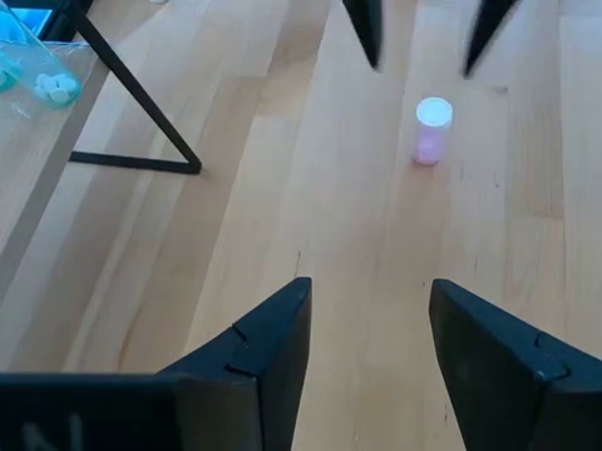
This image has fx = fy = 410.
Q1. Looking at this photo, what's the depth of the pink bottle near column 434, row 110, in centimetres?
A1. 30.6 cm.

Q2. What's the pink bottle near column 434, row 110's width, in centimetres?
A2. 2.5 cm.

